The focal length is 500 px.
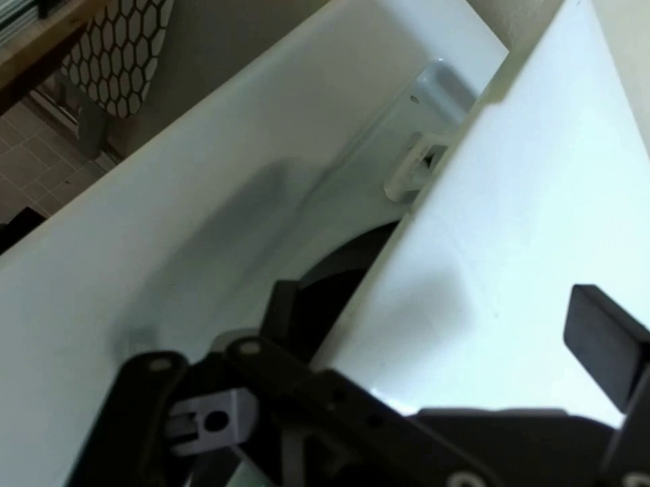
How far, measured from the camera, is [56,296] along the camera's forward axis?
212 millimetres

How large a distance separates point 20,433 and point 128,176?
11.9cm

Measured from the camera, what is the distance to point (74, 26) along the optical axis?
442 millimetres

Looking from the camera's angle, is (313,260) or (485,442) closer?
(485,442)

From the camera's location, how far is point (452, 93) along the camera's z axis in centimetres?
41.0

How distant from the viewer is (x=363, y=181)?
0.338 m

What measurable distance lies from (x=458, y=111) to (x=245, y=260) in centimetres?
24.4

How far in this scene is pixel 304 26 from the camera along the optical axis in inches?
13.26

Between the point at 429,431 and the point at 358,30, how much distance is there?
33.8cm

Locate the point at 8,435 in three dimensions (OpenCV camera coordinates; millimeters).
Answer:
(-118, 72, 189)

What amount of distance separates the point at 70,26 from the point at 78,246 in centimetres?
30.7

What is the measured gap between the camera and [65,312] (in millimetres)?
212

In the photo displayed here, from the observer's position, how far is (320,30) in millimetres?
342

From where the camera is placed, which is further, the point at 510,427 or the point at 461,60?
the point at 461,60

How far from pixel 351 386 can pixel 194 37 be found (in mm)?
751

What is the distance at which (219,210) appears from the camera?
263 mm

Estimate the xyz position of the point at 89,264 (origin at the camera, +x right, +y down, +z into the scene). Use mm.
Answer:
(-104, 9, 222)

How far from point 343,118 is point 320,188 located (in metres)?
0.054

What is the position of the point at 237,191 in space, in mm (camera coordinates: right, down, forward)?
(-48, -29, 271)

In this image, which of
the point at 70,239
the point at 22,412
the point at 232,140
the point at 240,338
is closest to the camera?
the point at 240,338

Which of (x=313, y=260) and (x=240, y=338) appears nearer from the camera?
(x=240, y=338)

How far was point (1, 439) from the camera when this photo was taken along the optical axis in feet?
0.614

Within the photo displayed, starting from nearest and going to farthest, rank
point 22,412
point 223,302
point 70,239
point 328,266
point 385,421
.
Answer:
point 385,421 < point 22,412 < point 70,239 < point 223,302 < point 328,266
